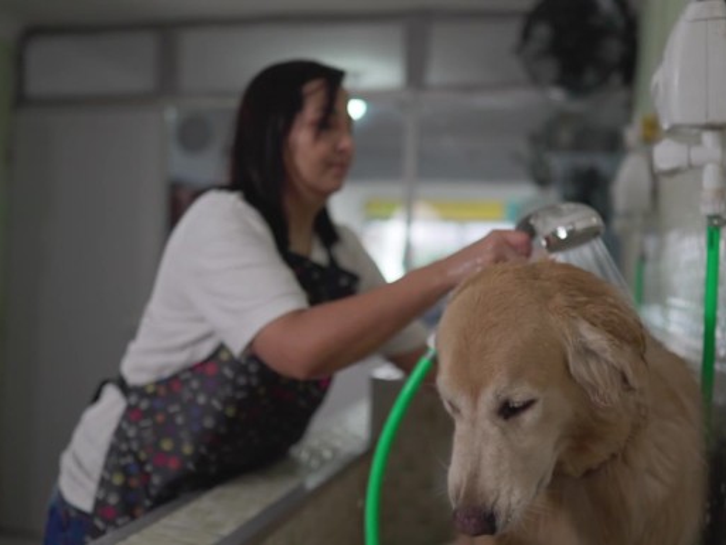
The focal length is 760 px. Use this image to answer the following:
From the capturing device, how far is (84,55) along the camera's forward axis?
3.53 metres

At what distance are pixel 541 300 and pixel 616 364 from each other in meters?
0.09

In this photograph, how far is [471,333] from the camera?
26.9 inches

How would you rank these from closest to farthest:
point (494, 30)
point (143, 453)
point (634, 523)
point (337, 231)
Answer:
point (634, 523), point (143, 453), point (337, 231), point (494, 30)

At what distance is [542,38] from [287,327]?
5.97 ft

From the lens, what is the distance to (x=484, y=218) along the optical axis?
5.76 metres

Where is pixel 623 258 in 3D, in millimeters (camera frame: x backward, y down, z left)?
(-2470, -47, -863)

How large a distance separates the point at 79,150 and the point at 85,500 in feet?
8.79

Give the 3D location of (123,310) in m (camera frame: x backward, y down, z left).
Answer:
(-3.49, 0.17, 1.07)

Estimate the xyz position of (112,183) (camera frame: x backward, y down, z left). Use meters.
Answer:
(-3.51, -0.40, 1.13)

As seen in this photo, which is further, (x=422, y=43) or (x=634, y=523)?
(x=422, y=43)

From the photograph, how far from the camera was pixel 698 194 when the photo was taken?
39.5 inches

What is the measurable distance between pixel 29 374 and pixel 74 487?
103 inches

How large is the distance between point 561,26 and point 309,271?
1.61 metres

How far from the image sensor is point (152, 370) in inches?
45.3

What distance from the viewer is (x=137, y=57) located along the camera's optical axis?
3462 millimetres

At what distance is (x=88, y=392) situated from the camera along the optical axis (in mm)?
3524

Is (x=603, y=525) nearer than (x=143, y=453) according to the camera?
Yes

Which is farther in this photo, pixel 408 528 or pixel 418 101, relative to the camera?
pixel 418 101

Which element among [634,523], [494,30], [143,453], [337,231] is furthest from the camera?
[494,30]

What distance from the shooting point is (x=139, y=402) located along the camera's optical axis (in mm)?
1145

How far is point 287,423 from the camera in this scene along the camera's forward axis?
119cm

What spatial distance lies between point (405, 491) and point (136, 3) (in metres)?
2.57
